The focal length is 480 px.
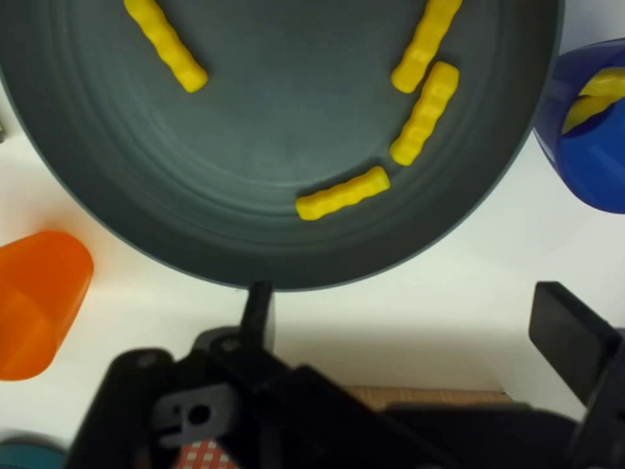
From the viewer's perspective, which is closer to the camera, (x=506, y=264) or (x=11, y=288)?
(x=11, y=288)

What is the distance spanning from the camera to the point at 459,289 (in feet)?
1.08

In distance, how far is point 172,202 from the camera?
27.0 cm

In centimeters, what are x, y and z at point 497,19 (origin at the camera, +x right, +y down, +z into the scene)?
(8.5, -10.0, 22.2)

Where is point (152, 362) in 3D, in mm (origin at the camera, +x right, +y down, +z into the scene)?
(-36, 29, 107)

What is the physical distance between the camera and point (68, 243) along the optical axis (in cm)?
31.3

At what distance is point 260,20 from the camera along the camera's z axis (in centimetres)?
24.9

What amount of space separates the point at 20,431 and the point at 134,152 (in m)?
0.31

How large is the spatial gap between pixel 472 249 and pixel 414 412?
0.780ft

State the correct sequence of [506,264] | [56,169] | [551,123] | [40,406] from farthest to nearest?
[40,406]
[506,264]
[56,169]
[551,123]

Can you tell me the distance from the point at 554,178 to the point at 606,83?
0.07m

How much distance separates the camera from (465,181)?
242mm

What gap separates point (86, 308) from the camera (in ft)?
1.16

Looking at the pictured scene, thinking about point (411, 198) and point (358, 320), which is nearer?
point (411, 198)

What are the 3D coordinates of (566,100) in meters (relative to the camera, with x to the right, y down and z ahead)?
(0.109, -0.058, 0.207)

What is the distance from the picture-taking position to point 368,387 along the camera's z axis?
0.37 m

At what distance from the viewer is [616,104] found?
0.27 m

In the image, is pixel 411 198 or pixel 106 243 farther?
pixel 106 243

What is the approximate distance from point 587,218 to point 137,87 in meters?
0.28

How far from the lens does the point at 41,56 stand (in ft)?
0.77

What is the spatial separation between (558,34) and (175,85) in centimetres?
18.7

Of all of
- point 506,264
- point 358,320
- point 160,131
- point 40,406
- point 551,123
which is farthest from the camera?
point 40,406

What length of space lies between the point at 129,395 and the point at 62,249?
241 millimetres
